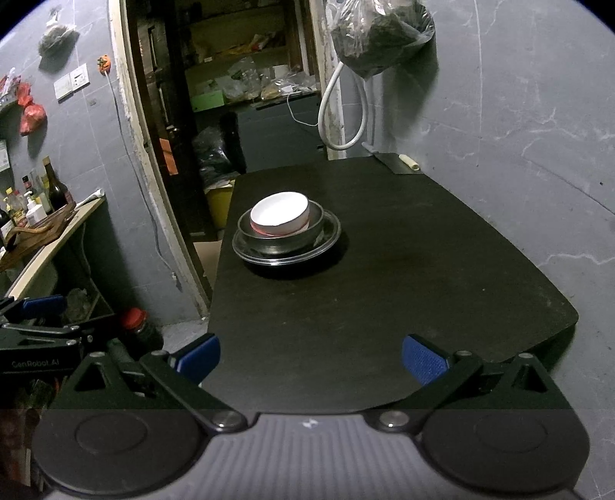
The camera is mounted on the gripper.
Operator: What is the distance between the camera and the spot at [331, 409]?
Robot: 237 mm.
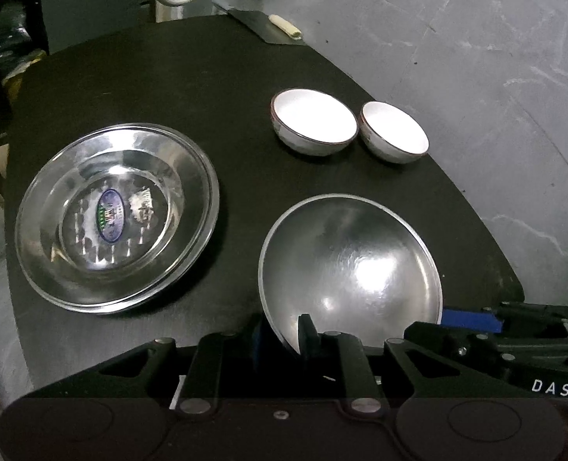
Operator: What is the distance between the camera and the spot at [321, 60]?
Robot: 422 mm.
